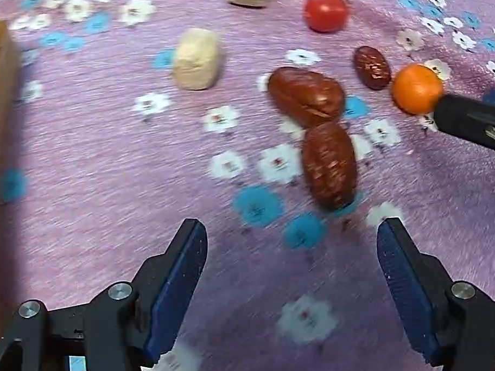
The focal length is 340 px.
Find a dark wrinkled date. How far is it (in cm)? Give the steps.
Location: (330, 170)
Endpoints: (322, 124), (337, 209)
Size in the image = √((337 − 322)² + (209 − 124)²) = 86 px
True size ≈ 4.2 cm
Depth = focal length × true size ÷ size in the image = 340 × 4.2 ÷ 86 = 16.6 cm
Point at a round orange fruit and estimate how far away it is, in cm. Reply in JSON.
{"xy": [417, 86], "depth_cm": 19.2}
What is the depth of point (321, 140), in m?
0.162
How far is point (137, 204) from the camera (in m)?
0.151
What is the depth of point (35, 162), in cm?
15.3
